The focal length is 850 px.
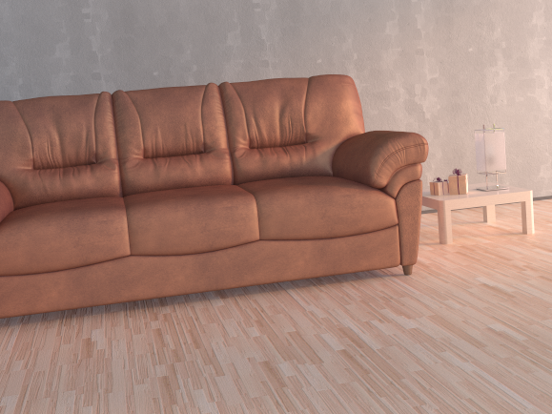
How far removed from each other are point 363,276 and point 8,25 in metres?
2.68

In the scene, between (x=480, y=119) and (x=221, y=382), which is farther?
(x=480, y=119)

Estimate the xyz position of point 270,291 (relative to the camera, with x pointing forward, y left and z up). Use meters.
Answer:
(3.81, 0.03, -0.38)

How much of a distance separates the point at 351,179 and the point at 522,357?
1630 mm

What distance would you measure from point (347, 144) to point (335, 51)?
1.34m

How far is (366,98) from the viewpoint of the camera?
218 inches

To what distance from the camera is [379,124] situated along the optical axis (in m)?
5.58

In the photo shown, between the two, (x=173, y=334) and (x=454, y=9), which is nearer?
(x=173, y=334)

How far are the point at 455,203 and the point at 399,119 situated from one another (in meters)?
1.21

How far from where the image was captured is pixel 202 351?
299 cm

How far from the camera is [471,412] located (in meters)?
2.23

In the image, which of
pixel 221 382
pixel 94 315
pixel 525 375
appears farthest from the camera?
pixel 94 315

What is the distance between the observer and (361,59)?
5501 millimetres

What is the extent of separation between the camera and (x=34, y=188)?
4068 millimetres

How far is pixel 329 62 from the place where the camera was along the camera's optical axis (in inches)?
215

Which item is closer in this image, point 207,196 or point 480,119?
point 207,196

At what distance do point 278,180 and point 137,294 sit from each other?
93 centimetres

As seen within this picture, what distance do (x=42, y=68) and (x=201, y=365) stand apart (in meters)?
2.90

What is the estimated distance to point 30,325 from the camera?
3568 millimetres

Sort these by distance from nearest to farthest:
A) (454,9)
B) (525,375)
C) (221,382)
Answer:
1. (525,375)
2. (221,382)
3. (454,9)

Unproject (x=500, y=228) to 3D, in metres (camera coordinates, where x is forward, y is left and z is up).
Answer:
(4.89, -1.30, -0.12)

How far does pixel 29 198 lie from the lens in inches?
160

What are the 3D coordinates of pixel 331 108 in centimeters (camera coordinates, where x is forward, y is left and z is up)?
(444, -29, 52)
